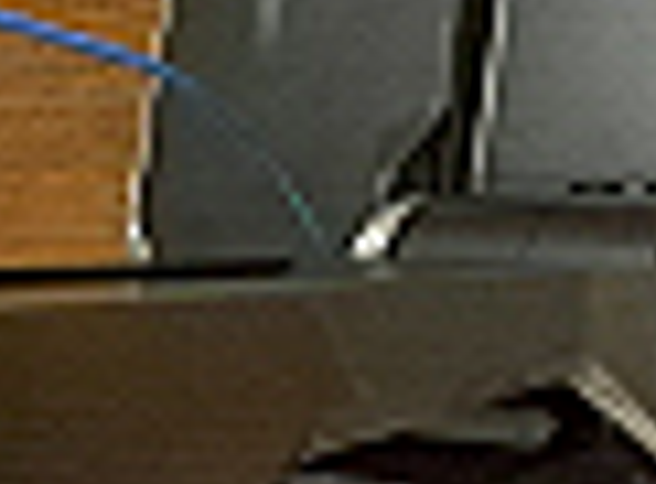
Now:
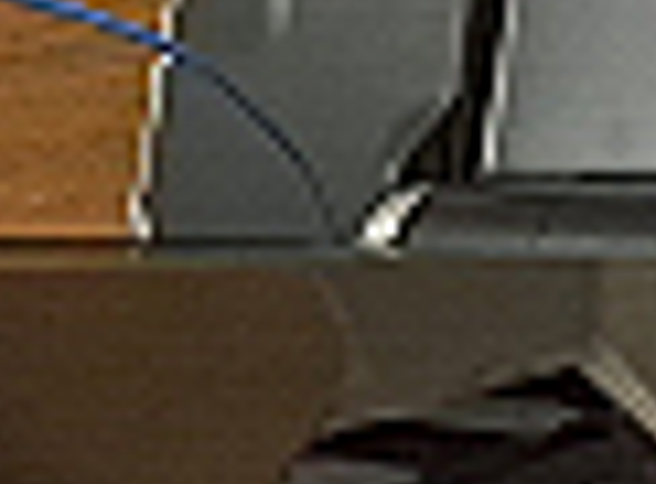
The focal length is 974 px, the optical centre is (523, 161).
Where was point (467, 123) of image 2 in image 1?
[457, 134]
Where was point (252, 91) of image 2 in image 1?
[239, 92]
